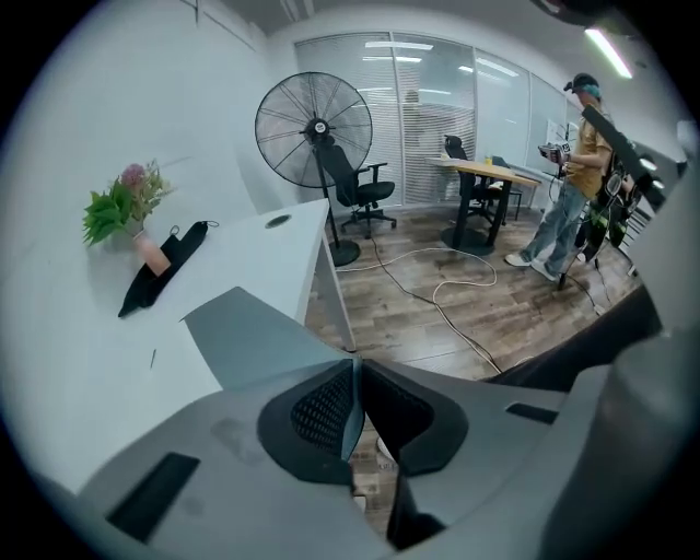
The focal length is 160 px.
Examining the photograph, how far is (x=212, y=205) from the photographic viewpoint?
0.60 metres

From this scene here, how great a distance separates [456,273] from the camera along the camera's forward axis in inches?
45.13

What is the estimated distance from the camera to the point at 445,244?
1436mm

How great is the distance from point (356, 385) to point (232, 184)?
1105 millimetres

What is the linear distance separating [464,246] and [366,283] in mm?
1014

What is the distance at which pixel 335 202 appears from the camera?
2029mm

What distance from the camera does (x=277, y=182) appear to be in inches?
50.55

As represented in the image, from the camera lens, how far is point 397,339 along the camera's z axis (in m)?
0.86

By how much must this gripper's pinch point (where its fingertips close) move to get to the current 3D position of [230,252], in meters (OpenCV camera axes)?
(-0.254, -0.109, 0.177)

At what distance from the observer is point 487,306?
0.90 metres

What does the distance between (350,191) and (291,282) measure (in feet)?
4.94

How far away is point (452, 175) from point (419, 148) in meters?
0.60

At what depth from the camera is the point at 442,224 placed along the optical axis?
5.629ft

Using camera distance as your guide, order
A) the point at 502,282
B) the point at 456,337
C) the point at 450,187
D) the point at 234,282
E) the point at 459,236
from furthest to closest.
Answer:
the point at 450,187 → the point at 459,236 → the point at 502,282 → the point at 456,337 → the point at 234,282

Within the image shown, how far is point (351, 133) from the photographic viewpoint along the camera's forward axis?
87.8 centimetres

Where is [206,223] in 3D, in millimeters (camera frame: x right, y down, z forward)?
(-472, -181, 416)

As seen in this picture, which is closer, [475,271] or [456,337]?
[456,337]

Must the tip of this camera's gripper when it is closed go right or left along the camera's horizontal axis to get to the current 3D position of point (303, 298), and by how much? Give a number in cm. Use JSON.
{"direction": "left", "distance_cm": 6.3}

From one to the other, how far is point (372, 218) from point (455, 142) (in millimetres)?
1441

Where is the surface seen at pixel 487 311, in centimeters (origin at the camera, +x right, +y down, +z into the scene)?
(85.4, 19.9, 87.8)

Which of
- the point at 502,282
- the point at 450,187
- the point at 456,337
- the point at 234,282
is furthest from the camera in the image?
the point at 450,187

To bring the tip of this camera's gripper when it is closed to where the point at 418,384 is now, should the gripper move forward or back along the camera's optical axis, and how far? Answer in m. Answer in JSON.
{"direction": "back", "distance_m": 0.041}

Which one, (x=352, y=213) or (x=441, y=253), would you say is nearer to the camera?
(x=441, y=253)

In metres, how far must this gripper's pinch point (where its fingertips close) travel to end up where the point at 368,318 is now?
0.90

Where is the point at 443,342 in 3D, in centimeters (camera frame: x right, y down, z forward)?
(48.9, 34.1, 80.0)

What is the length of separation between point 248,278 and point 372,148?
2.17 m

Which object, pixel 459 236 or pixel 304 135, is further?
pixel 459 236
